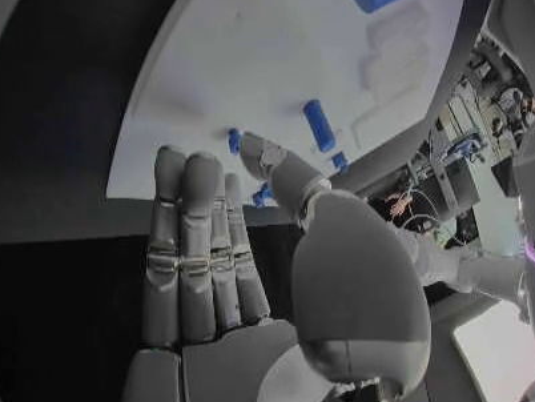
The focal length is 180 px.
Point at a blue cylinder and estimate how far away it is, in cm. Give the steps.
Position in the image: (314, 113)
Edges: (308, 101), (329, 149)
Size in pixels = √((329 - 308)² + (149 - 101)²) = 52 px
Real size ≈ 4.0 cm
Depth = focal length × real size / size in pixels = 180 × 4.0 / 52 = 13.8 cm
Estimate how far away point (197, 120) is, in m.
0.121
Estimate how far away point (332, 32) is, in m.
0.094
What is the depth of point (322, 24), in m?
0.087
